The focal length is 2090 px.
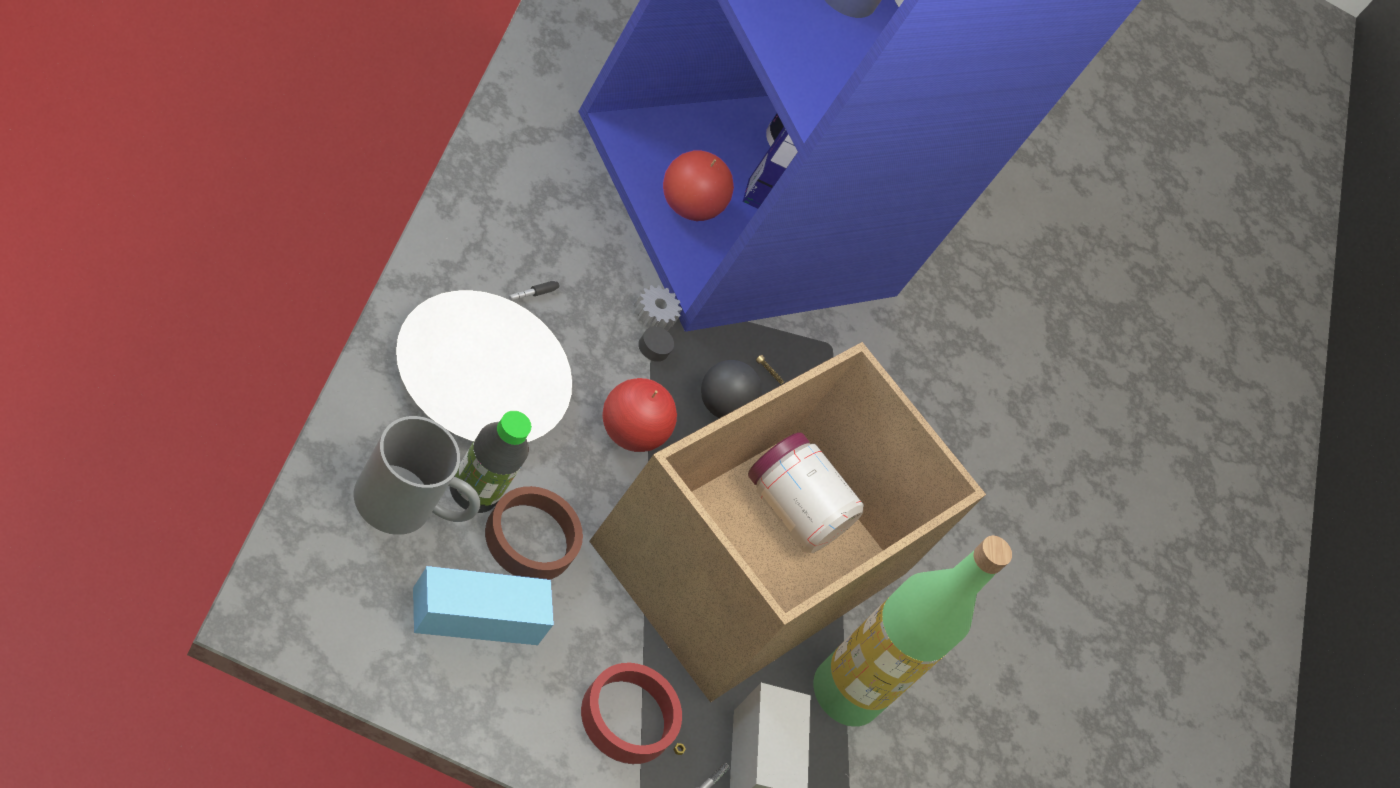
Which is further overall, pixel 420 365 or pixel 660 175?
pixel 660 175

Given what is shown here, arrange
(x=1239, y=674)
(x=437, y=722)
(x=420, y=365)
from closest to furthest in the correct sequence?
(x=437, y=722) < (x=420, y=365) < (x=1239, y=674)

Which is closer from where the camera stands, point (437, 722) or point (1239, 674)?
point (437, 722)

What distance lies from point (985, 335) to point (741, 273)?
1.283ft

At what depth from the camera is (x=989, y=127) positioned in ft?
7.046

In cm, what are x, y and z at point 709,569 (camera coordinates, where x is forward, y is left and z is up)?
(194.8, -0.9, -16.4)

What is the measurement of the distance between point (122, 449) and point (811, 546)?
1.206m

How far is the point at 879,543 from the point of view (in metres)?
2.213

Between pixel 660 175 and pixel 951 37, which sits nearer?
pixel 951 37

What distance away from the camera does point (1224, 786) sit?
2.232 meters

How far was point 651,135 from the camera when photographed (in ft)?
7.847

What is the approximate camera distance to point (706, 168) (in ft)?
7.528

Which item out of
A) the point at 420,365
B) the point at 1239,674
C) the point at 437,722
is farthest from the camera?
the point at 1239,674

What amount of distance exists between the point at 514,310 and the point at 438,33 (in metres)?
1.530

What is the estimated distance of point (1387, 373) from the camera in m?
2.508

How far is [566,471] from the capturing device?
210.7 centimetres

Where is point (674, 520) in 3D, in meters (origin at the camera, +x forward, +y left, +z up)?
(1.959, 0.024, -0.119)

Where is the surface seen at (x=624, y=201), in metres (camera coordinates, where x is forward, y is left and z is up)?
(2.333, 0.084, 0.215)

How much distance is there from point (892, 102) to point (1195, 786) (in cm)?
80.2

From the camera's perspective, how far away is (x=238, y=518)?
292.3cm

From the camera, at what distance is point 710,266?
231.9 cm

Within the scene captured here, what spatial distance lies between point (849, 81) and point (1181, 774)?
0.829 meters

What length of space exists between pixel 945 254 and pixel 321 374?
1.058 meters
